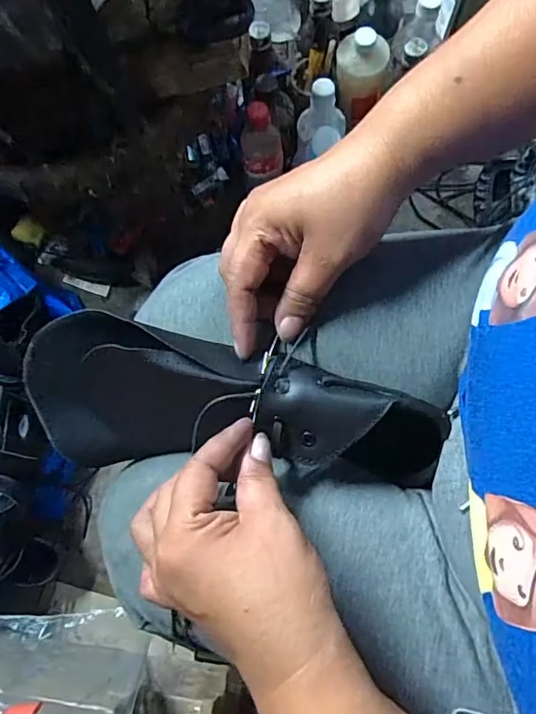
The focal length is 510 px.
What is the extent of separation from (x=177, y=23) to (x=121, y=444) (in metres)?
0.417

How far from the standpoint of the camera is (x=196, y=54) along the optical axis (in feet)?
1.596

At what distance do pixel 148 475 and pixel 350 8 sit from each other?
2.909 feet

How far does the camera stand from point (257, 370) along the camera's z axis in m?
0.297

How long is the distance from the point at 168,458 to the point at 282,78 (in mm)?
622

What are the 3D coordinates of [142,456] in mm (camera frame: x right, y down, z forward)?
(-84, 66, 341)

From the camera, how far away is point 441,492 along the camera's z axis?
0.282 metres

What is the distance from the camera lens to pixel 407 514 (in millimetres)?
296

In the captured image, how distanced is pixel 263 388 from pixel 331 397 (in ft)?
0.129

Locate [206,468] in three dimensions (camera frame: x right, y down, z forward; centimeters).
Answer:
(-3.1, 5.6, 25.4)

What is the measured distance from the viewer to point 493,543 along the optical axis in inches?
7.80

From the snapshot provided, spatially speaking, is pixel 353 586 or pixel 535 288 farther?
pixel 353 586

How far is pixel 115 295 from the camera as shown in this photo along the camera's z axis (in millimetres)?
802

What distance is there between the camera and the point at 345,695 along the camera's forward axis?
8.05 inches

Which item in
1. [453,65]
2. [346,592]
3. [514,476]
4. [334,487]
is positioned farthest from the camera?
[334,487]

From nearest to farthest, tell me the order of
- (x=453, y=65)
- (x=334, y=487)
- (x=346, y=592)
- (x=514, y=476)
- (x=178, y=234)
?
(x=514, y=476)
(x=453, y=65)
(x=346, y=592)
(x=334, y=487)
(x=178, y=234)

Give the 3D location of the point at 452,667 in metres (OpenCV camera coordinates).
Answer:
(0.094, 0.158, 0.259)

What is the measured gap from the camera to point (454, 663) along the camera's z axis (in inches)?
10.18

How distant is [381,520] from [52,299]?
22.74 inches

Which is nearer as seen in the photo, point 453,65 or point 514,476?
point 514,476

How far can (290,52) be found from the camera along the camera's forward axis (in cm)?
77.4

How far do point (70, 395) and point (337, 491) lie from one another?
176 millimetres

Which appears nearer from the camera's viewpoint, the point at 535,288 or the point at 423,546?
the point at 535,288
